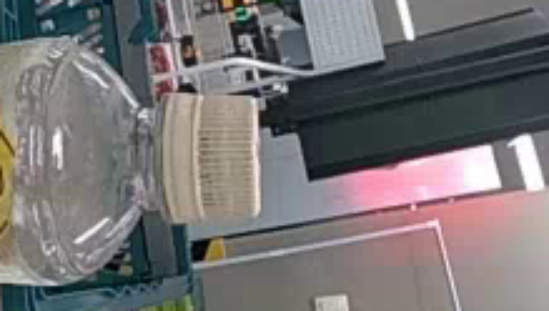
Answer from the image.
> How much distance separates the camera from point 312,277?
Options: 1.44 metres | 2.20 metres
2.20 metres
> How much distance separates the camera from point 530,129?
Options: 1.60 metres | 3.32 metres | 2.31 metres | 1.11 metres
1.60 metres
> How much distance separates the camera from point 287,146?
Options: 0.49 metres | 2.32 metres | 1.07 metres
2.32 metres
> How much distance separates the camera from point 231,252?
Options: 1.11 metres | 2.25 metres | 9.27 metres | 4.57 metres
2.25 metres
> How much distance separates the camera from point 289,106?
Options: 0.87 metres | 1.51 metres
1.51 metres
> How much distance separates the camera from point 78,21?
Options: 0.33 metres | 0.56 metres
0.56 metres
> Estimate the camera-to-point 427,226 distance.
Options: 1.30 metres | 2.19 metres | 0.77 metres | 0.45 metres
2.19 metres
